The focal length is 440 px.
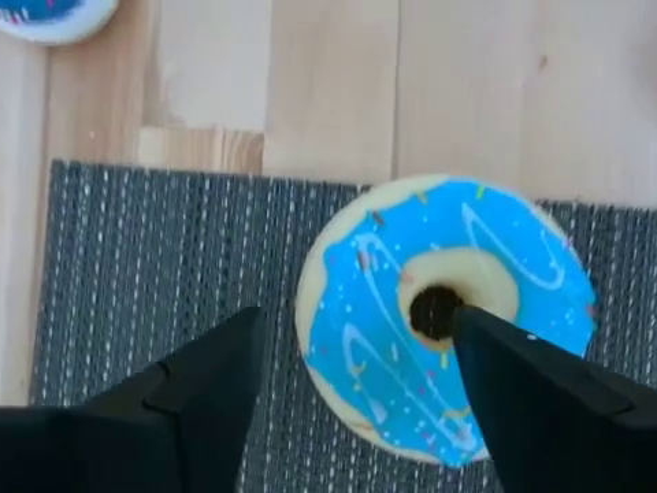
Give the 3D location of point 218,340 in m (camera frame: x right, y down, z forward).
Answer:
(-0.021, 0.018, 0.084)

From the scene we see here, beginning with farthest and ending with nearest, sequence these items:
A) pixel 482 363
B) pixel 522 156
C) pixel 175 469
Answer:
pixel 522 156, pixel 482 363, pixel 175 469

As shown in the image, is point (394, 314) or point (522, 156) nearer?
point (394, 314)

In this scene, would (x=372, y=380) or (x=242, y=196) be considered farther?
(x=242, y=196)

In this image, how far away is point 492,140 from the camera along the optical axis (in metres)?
0.15

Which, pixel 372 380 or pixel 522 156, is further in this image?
pixel 522 156

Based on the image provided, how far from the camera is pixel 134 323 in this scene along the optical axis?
14.8 centimetres

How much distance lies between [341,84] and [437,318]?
3.31 inches

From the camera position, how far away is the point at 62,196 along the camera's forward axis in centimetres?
15.0

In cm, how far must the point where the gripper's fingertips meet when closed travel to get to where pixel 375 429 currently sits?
2.6

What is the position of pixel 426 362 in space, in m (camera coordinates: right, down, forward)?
(0.024, 0.029, 0.109)

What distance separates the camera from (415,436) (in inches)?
4.30

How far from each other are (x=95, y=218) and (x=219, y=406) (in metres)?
0.10

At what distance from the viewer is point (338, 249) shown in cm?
10.9

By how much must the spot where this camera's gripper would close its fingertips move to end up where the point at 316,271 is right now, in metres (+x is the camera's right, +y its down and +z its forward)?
(-0.011, -0.014, 0.001)

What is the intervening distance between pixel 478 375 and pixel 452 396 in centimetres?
2.0

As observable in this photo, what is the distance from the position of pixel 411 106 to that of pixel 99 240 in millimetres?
114

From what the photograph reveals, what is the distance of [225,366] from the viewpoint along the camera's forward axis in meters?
0.08

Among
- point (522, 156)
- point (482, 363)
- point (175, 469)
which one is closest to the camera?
point (175, 469)

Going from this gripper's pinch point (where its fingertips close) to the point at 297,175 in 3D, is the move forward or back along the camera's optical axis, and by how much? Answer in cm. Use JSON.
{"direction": "forward", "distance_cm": 3.9}

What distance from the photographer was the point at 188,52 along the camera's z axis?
0.493 ft

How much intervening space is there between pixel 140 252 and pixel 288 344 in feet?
0.19

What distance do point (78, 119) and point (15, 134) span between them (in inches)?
0.91

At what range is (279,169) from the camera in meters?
0.15

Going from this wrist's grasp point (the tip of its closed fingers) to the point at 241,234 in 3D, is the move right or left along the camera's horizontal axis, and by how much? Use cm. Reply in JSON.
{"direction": "left", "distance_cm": 3.8}

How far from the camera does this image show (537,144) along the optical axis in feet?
0.48

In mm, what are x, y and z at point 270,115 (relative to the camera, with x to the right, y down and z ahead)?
(-20, -44, 149)
